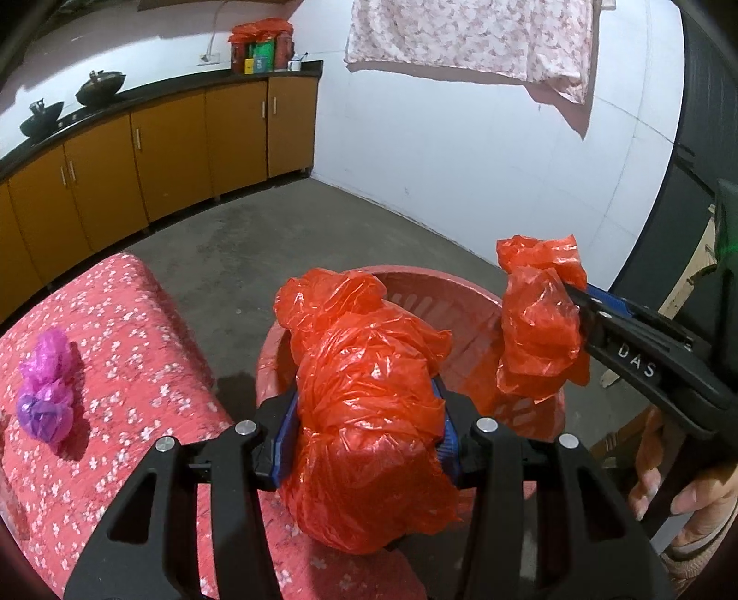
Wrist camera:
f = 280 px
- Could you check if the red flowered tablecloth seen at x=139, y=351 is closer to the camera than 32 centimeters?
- Yes.
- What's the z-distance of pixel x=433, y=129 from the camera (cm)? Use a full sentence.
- Looking through the camera, pixel x=433, y=129 is about 112.9 centimeters away.
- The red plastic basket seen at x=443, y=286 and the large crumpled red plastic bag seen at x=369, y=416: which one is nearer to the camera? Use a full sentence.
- Of the two, the red plastic basket seen at x=443, y=286 and the large crumpled red plastic bag seen at x=369, y=416, the one nearest the camera is the large crumpled red plastic bag.
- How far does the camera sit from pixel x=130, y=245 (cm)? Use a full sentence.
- From where the picture was taken, pixel x=130, y=245 is about 110.8 centimeters away.
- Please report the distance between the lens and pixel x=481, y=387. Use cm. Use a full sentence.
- Pixel x=481, y=387 lies at roughly 32.2 centimeters from the camera.
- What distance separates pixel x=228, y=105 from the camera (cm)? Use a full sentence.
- From where the picture was taken, pixel x=228, y=105 is about 111.1 centimeters away.
